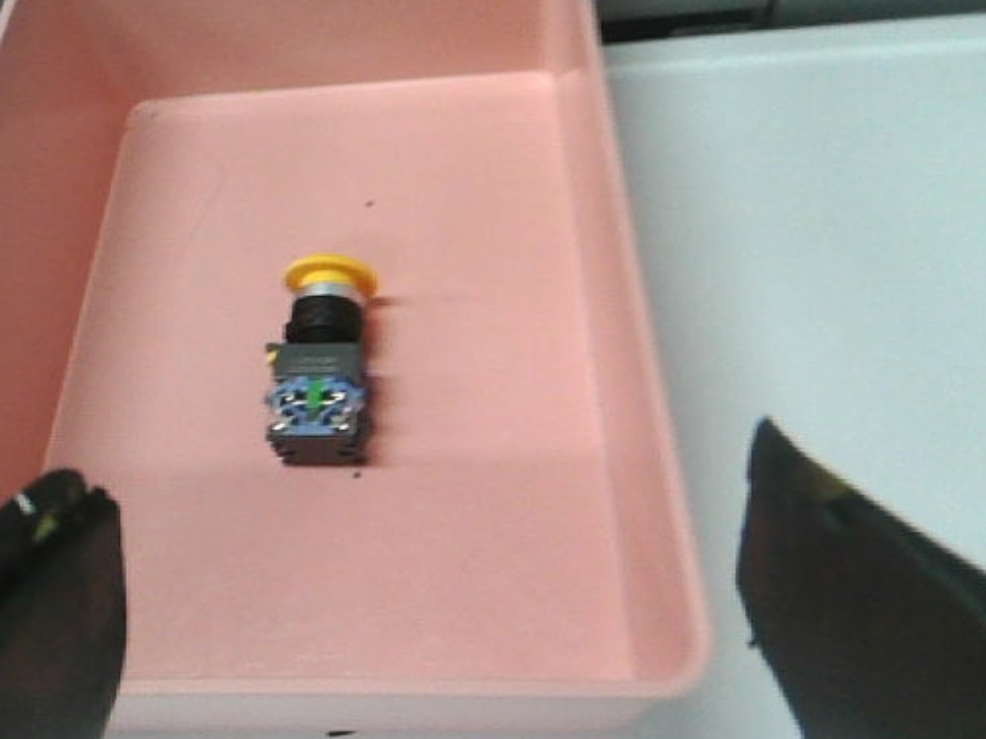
- From the tips of the fingers, how far is it to the yellow cap?
- 26.9 centimetres.
- From the tips of the fingers, how far is it to the pink bin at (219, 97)?
- 40.6 centimetres.
